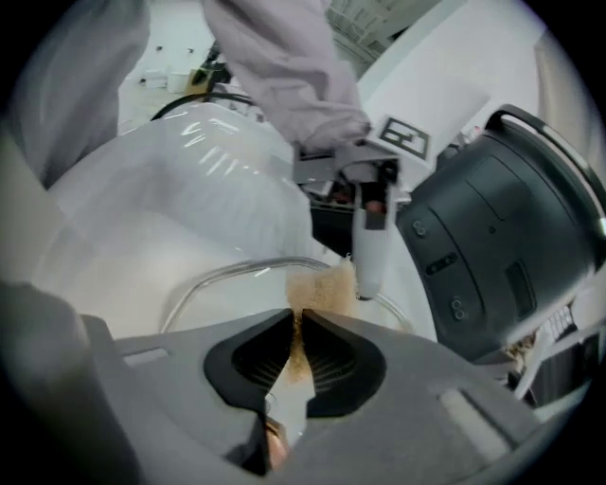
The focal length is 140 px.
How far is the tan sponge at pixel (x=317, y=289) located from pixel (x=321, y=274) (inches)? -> Roughly 0.6 inches in a straight line.
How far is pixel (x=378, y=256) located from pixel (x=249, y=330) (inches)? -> Roughly 4.2 inches in a straight line.
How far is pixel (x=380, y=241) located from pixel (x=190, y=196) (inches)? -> Roughly 9.2 inches in a straight line.
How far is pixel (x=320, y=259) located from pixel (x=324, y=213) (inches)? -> Roughly 3.0 inches in a straight line.
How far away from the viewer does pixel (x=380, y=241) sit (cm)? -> Looks like 10.9 centimetres.
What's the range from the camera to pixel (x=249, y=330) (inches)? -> It's 2.7 inches away.
